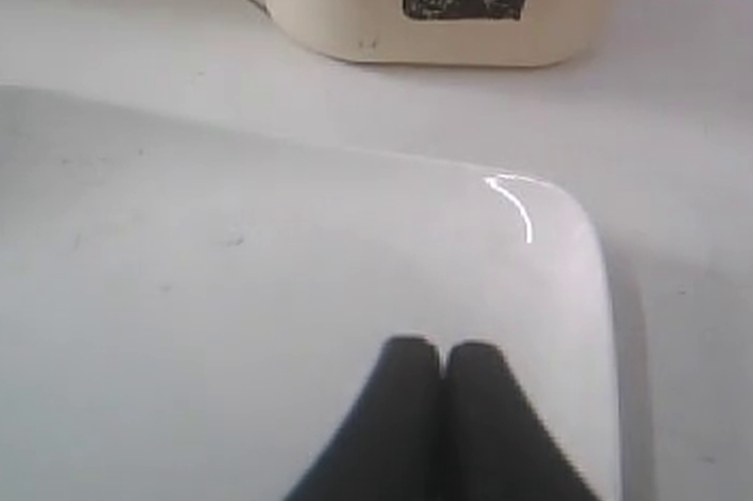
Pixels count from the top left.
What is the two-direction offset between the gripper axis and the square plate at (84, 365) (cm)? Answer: 10.0 centimeters to the left and 9.7 centimeters down
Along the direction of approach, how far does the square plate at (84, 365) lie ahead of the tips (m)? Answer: 0.157 meters
